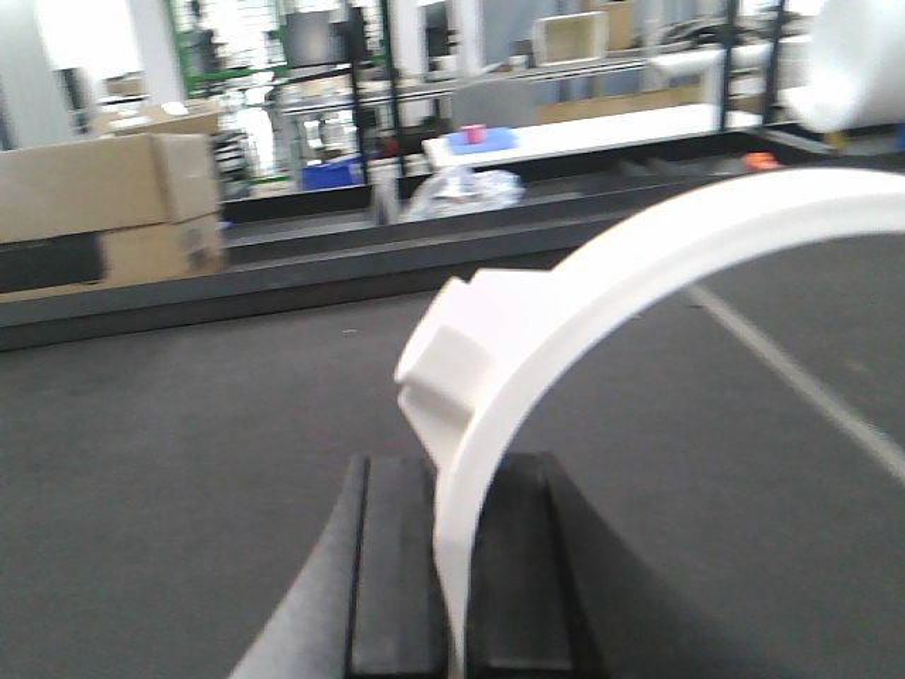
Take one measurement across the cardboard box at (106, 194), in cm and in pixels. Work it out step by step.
Physical span ≈ 12.2 cm
Edges: (100, 141), (110, 228)
Span in pixels = √((110 - 100)² + (228 - 141)²) = 88 px
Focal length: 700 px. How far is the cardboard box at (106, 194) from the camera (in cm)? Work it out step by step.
Depth = focal length × physical span / span in pixels = 700 × 12.2 / 88 = 97.0 cm
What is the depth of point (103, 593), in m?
0.581
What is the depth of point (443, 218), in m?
1.318
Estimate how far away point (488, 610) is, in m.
0.079
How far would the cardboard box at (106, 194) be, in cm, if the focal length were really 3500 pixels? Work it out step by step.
Depth = focal length × physical span / span in pixels = 3500 × 12.2 / 88 = 485.2 cm
